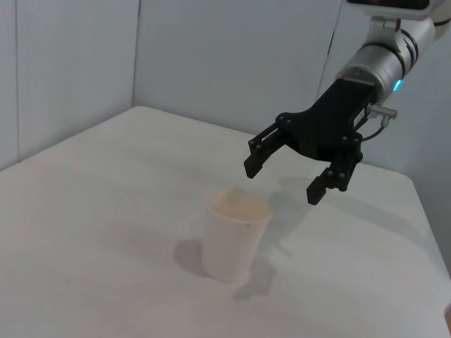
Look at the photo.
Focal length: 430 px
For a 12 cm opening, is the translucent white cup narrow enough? yes
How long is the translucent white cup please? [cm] roughly 9.8 cm
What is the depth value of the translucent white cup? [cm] roughly 41.4 cm
